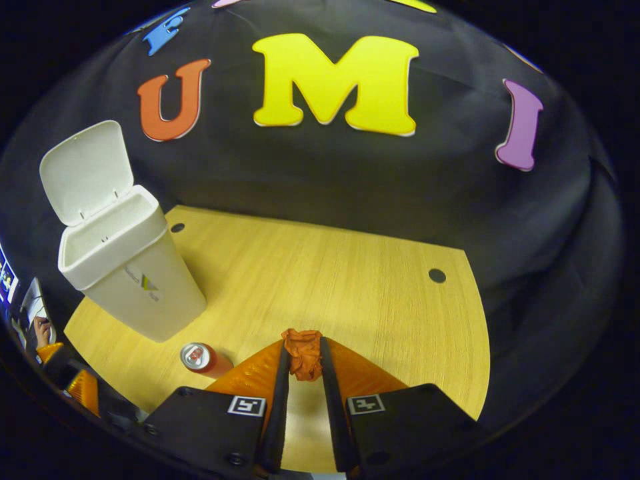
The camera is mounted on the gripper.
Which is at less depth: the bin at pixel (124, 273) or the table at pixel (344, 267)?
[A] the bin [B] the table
A
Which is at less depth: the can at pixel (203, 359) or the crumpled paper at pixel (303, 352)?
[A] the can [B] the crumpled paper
B
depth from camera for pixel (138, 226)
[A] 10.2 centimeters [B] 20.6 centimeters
B
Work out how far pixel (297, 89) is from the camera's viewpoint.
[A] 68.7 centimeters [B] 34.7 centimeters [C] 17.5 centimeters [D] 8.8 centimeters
B
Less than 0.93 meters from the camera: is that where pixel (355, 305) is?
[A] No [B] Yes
B
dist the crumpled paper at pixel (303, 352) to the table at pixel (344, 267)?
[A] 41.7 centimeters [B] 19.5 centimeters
A
